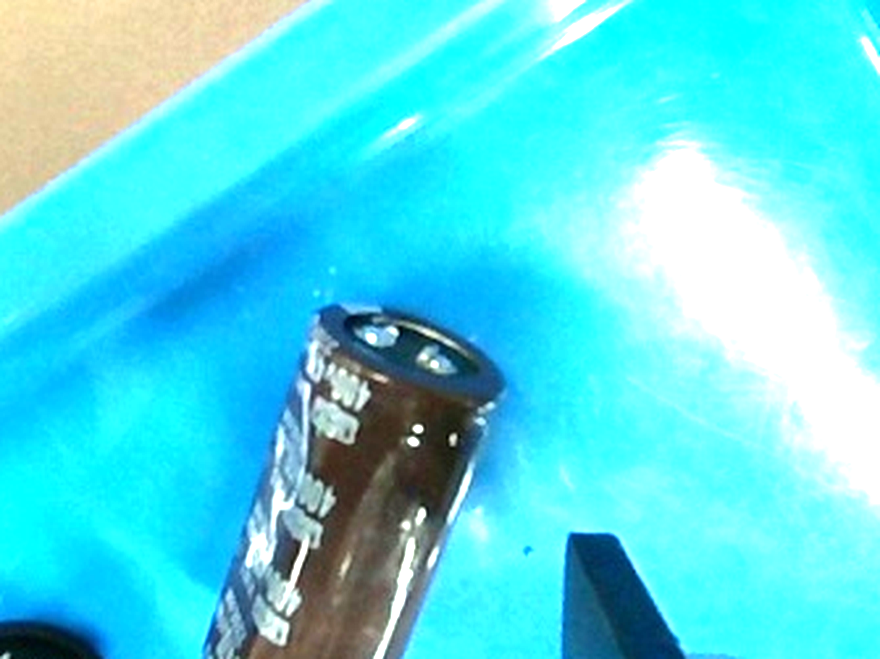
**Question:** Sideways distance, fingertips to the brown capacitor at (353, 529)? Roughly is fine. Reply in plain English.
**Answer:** Compared with the fingertips, the brown capacitor at (353, 529) sits off to the side by 14 millimeters right.

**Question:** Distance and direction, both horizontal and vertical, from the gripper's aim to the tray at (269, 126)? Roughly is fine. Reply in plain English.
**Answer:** The alignment correction needed for the tray at (269, 126) in the tool frame is 3 millimeters right and 75 millimeters up.

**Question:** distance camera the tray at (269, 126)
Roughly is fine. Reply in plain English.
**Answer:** The tray at (269, 126) sits 130 millimeters from the camera.

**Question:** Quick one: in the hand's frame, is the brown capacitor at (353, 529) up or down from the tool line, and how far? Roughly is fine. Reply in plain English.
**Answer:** In the tool frame, the brown capacitor at (353, 529)'s up/down displacement from the approach line is 19 millimeters up.

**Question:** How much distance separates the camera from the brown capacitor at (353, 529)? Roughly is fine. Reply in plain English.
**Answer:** The brown capacitor at (353, 529) sits 140 millimeters from the camera.

